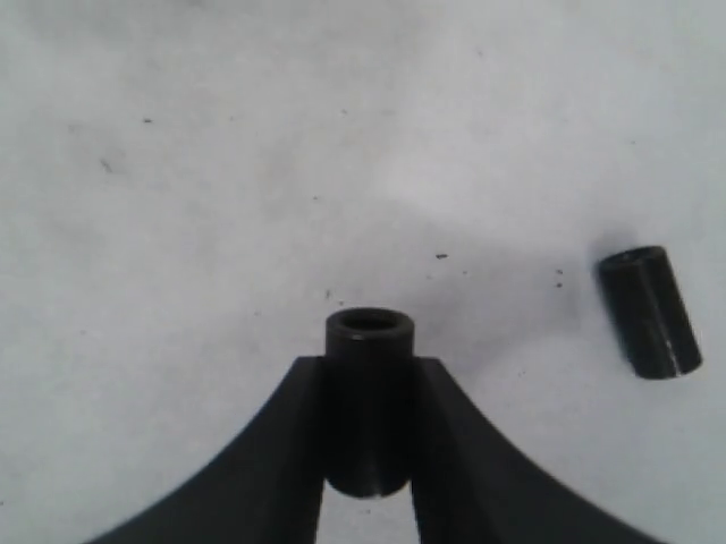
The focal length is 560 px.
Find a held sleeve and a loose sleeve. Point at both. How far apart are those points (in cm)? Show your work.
Held sleeve: at (370, 340), depth ≈ 10.5 cm
Loose sleeve: at (649, 313), depth ≈ 16.7 cm
Gap across the image ≈ 8.3 cm
Depth gap = 16.7 - 10.5 = 6.2 cm
Total distance = √(gap across the image² + depth gap²) = √(8.3² + 6.2²) = 10.4 cm
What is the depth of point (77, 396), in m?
0.14
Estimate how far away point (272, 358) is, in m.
0.16
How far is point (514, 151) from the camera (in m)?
0.17
